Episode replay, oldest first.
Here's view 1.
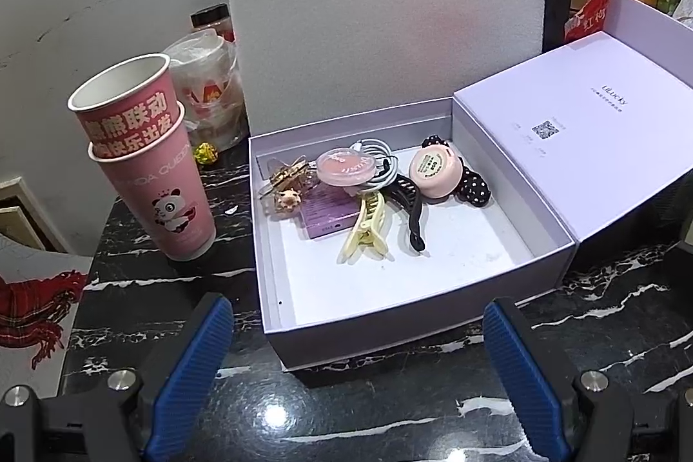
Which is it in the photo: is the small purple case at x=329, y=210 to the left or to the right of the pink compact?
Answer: left
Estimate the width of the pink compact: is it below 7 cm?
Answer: yep
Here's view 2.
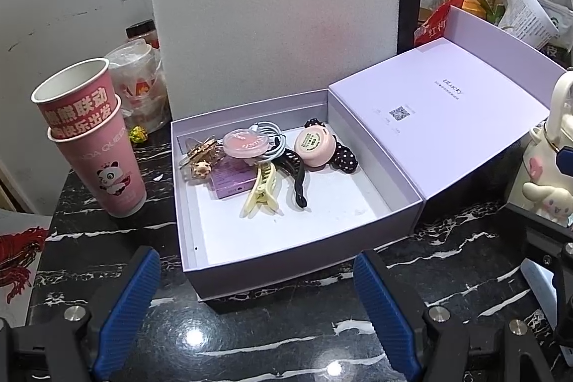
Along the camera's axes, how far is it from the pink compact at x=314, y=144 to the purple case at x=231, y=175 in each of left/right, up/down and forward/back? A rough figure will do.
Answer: left by 10 cm, then down by 4 cm, then back by 0 cm
